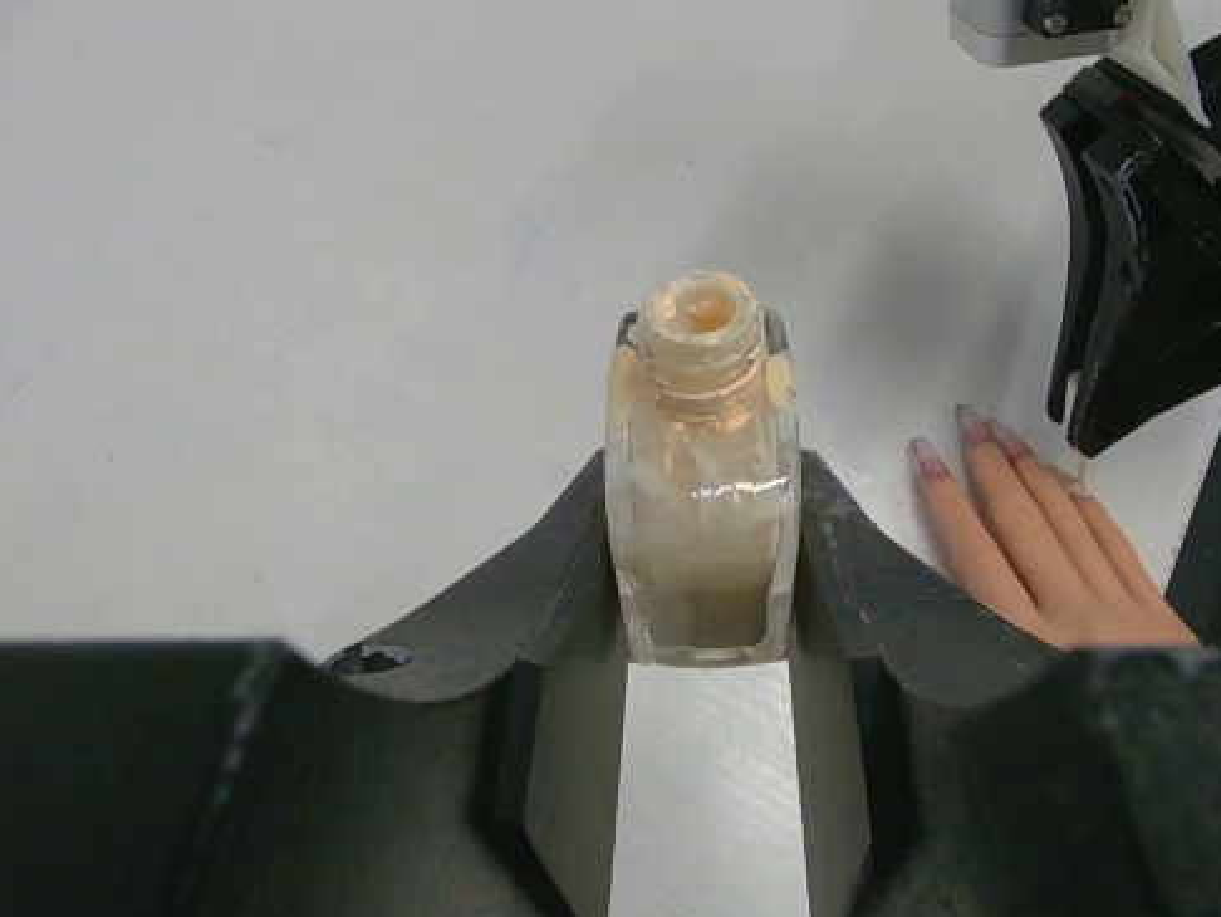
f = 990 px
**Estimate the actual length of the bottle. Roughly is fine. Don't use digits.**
five centimetres

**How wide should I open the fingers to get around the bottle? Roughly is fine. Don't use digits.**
two centimetres

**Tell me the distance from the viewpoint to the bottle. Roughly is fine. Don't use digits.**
eleven centimetres

